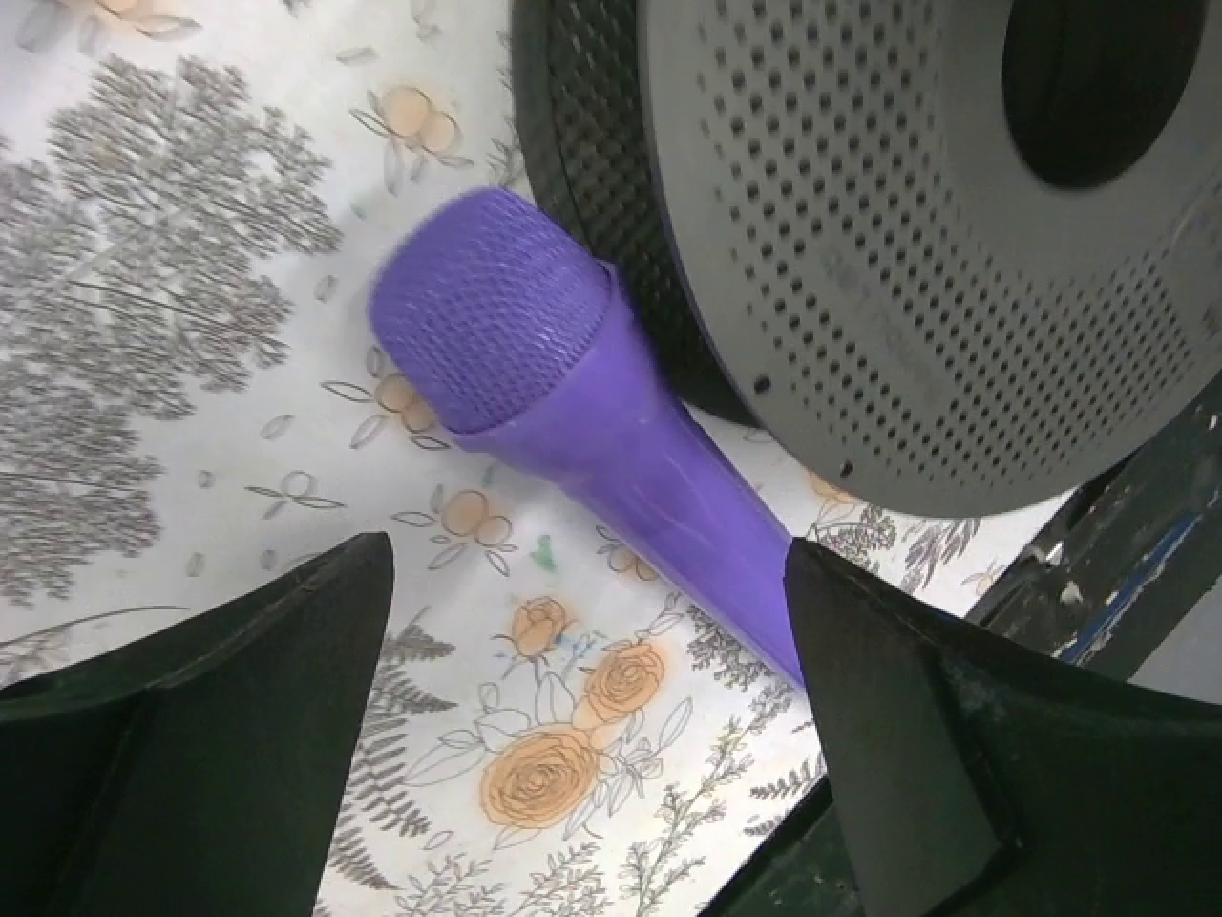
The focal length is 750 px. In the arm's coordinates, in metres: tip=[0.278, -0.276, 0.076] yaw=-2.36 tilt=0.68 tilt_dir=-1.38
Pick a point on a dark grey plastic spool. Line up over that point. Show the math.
Dark grey plastic spool: at (951, 281)
Going straight down, the gripper lands at: (507, 474)
Offset right in the image ≈ 0.069 m
Offset up in the image ≈ 0.053 m
Image right, in the arm's axes = (cos(yaw), sin(yaw)) = (cos(-2.36), sin(-2.36)) = (-0.710, -0.704)
Image up, in the arm's axes = (-sin(yaw), cos(yaw)) = (0.704, -0.710)
Move = offset right · image right + offset up · image up = 0.069 · (-0.710, -0.704) + 0.053 · (0.704, -0.710) = (-0.012, -0.086) m
Target = tip + move = (0.278, -0.276) + (-0.012, -0.086) = (0.266, -0.362) m
Distance to move = √((-0.012)² + (-0.086)²) = 0.087 m
Lined up before the move (within 0.02 m)? 0.087 ≥ 0.02, so no
